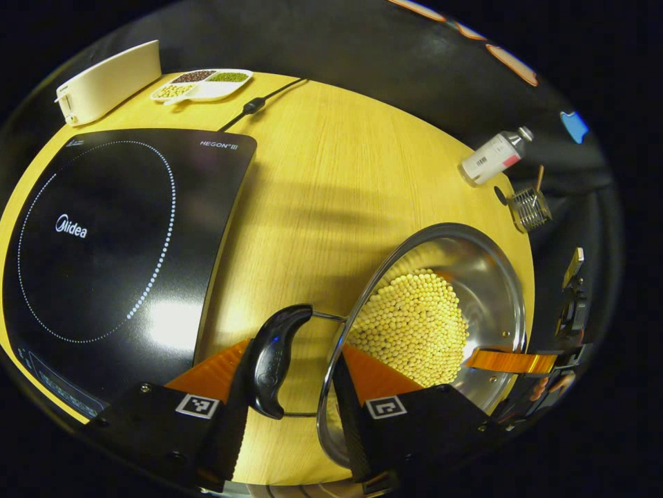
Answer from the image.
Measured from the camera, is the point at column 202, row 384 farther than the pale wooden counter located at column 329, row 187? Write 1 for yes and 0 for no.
0

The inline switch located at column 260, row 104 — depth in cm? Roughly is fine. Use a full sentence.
The inline switch located at column 260, row 104 has a depth from the camera of 21 cm.

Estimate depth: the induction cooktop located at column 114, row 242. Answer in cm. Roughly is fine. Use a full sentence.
The induction cooktop located at column 114, row 242 appears at a camera distance of 10 cm.

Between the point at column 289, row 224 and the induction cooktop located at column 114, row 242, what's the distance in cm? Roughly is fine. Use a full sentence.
Taking depth into account, the point at column 289, row 224 and the induction cooktop located at column 114, row 242 are 16 cm apart.

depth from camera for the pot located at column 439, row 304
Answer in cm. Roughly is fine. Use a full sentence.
Relative to the camera, the pot located at column 439, row 304 sits at a depth of 23 cm.

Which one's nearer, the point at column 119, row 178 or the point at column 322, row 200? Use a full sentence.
In the comparison between the point at column 119, row 178 and the point at column 322, row 200, the closer to the camera is the point at column 119, row 178.

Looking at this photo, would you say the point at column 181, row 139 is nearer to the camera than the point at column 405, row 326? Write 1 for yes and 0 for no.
1

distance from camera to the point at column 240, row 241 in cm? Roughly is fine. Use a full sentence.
As far as I can tell, the point at column 240, row 241 is 18 cm from the camera.

